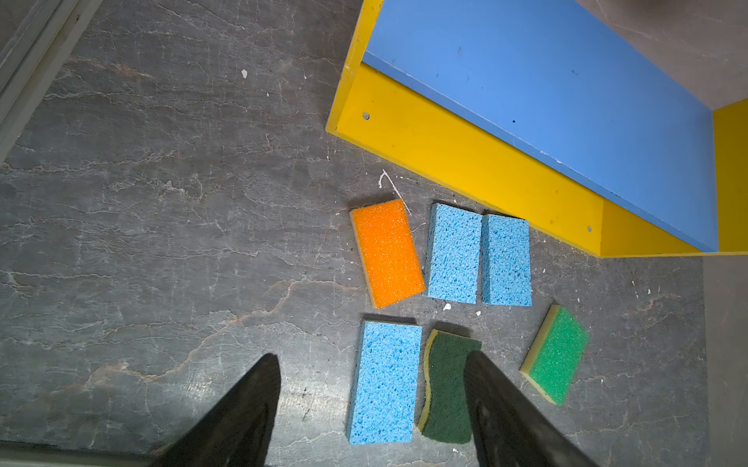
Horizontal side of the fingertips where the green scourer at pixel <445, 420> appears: right
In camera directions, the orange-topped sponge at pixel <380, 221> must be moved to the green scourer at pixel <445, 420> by 3.0 inches right, 8.7 inches down and 0.6 inches back.
